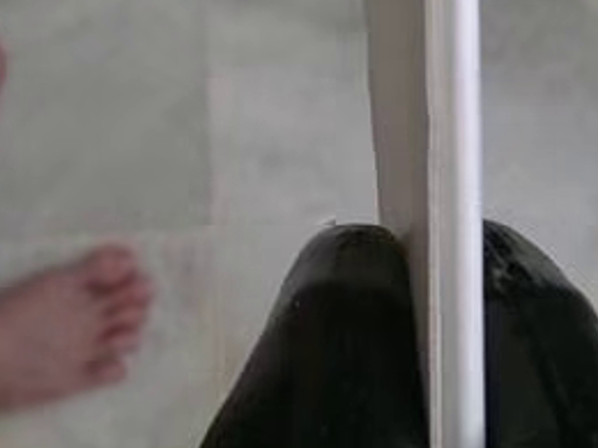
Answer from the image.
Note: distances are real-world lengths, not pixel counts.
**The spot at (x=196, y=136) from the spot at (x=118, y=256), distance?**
approx 104 millimetres

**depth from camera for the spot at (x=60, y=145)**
It's about 708 millimetres away.

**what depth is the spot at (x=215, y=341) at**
682 millimetres.

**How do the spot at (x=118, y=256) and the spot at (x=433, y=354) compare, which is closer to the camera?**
The spot at (x=433, y=354) is the nearer one.

